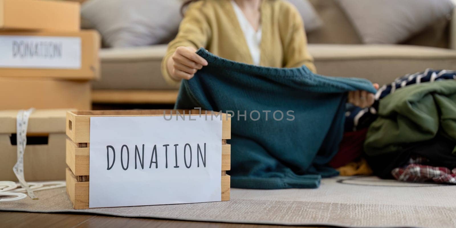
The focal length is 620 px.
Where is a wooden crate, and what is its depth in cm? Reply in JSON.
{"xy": [84, 146], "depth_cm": 140.0}
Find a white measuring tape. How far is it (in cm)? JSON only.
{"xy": [22, 148], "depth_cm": 168.6}
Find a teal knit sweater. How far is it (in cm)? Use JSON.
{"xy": [272, 133], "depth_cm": 168.1}
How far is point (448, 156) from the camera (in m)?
1.68
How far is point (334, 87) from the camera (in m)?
1.71
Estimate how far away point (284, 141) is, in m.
1.70
